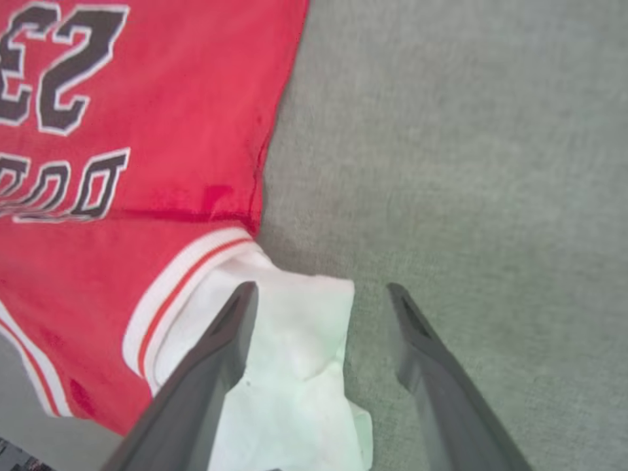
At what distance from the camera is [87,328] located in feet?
0.530

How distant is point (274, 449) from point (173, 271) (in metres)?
0.085

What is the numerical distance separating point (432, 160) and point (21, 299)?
8.89 inches

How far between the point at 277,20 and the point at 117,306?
156 millimetres

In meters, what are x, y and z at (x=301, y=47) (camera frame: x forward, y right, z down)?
(0.163, -0.006, -0.095)

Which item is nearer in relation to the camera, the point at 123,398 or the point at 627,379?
the point at 627,379

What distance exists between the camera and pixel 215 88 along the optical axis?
0.548 feet

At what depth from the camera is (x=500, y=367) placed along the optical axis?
0.461ft

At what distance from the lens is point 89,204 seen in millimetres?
179

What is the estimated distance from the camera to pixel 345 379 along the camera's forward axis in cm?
15.5

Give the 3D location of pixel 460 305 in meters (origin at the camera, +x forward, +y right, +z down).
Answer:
(0.144, 0.065, 0.031)

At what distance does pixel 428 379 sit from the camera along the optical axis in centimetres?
7.6

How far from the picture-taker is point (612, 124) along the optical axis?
0.137m

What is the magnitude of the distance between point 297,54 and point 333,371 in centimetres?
15.1

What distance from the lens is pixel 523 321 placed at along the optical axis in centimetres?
13.9

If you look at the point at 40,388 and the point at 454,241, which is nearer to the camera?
the point at 454,241

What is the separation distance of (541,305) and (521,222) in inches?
1.43

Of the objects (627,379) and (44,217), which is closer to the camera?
(627,379)

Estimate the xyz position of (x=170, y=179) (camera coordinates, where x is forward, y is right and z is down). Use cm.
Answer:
(16.9, -7.4, -2.9)

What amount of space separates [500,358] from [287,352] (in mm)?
92

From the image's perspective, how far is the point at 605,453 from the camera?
0.132 metres
